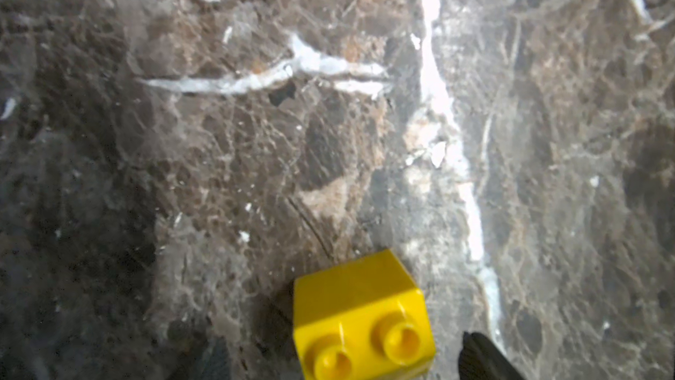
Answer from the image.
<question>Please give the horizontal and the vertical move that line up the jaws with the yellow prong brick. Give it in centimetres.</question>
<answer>Right: 0.6 centimetres / up: 1.3 centimetres.</answer>
